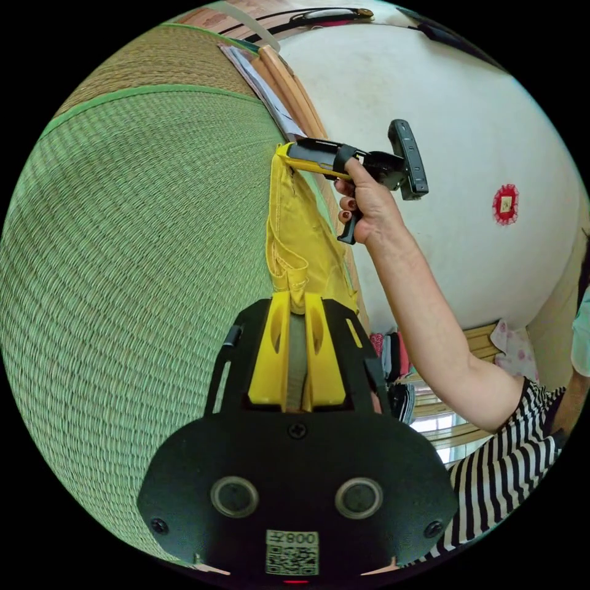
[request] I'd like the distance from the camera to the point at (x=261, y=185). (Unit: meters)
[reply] 0.196
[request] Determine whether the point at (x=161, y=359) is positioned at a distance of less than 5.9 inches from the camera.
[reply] yes
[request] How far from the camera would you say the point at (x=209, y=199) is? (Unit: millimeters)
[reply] 120
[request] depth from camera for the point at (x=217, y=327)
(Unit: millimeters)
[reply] 119
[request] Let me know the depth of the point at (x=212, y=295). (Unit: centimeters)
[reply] 11.9
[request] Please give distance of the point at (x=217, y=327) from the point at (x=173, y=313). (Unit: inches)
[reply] 1.4
